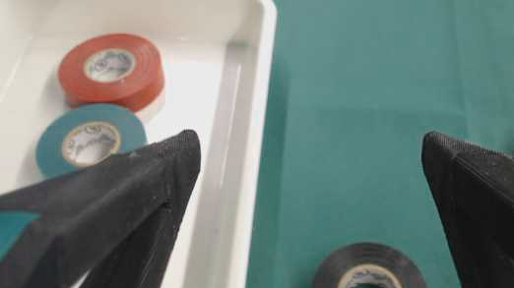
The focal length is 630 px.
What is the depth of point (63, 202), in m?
0.107
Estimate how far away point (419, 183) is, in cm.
43.3
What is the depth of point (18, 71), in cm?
49.1
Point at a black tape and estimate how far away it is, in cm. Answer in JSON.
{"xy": [366, 259], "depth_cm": 37.4}
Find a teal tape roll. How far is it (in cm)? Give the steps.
Position in the image: (91, 133)
Endpoints: (36, 154), (136, 117)
Span in the image = √((136 − 36)² + (154 − 117)²) = 107 px
Actual span ≈ 6.9 cm
Depth = focal length × actual span ÷ span in the image = 630 × 6.9 ÷ 107 = 40.6 cm
